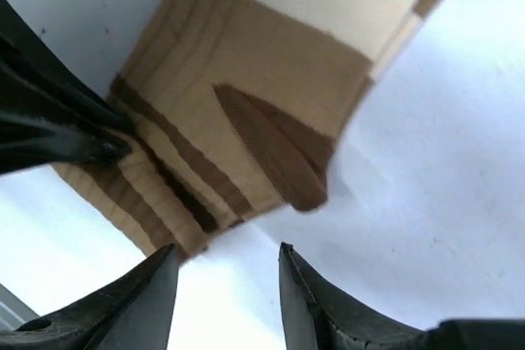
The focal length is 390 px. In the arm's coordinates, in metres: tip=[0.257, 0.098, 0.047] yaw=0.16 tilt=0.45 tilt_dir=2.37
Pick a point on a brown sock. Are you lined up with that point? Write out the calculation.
Brown sock: pixel (244, 79)
Where the gripper would land: (246, 218)
Error right in the picture ≈ -0.002 m
Error up in the picture ≈ 0.059 m
Picture right, in the arm's axes = (cos(yaw), sin(yaw)) = (cos(0.16), sin(0.16)) = (0.987, 0.159)
Picture up, in the arm's axes = (-sin(yaw), cos(yaw)) = (-0.159, 0.987)
Move = error right * picture right + error up * picture up = -0.002 * (0.987, 0.159) + 0.059 * (-0.159, 0.987) = (-0.011, 0.058) m
New position = tip + move = (0.257, 0.098) + (-0.011, 0.058) = (0.246, 0.156) m
Distance to move = sqrt((-0.011)^2 + 0.058^2) = 0.059 m
Lined up (within 0.02 m)? 0.059 >= 0.02, so no
